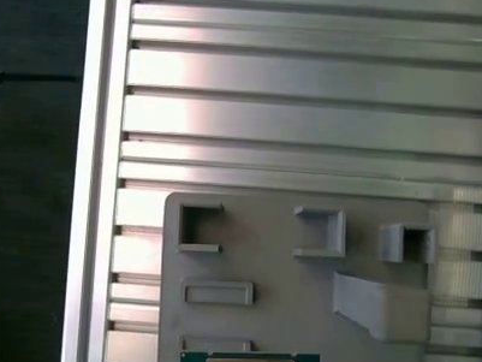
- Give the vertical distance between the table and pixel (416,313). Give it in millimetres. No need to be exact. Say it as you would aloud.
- one hundred forty-seven millimetres
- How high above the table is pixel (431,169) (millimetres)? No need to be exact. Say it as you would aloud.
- zero millimetres
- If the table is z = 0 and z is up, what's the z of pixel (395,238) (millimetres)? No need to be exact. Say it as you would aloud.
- forty millimetres
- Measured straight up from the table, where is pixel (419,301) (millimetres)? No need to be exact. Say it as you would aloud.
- one hundred forty-seven millimetres
